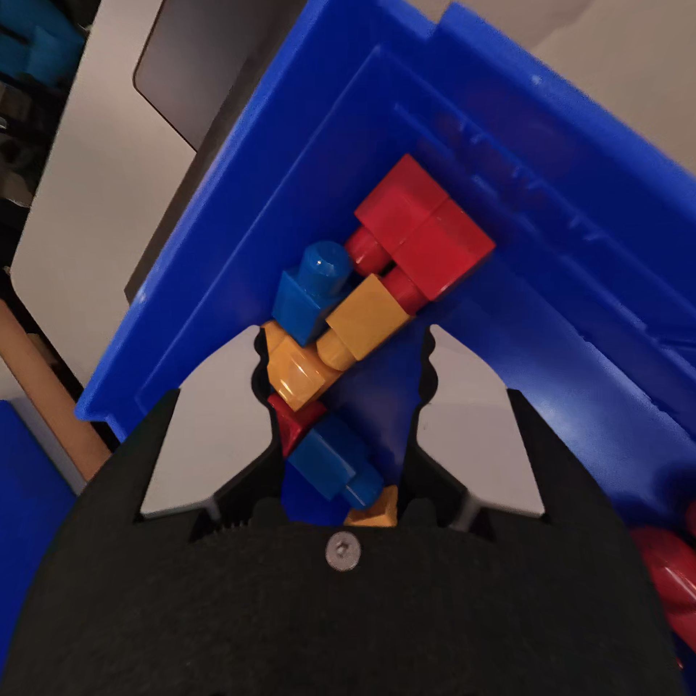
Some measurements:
What is the distance between the camera and point (313,187)?
13.1 centimeters

What is the distance between the camera and point (62,534)?
5.5 centimeters

What is the distance between the camera and point (182,482)?
6.3 centimeters

What is the distance between the camera and point (340,177)?
13.7 centimeters

What is the distance between the camera and point (536,477)?
6.4 centimeters

What is the distance between the camera and point (451,62)?
8.0 centimeters

what is distance between point (62,534) and point (285,343)
13.2 centimeters

What is the distance between the camera and point (285,343)?
18.1 centimeters

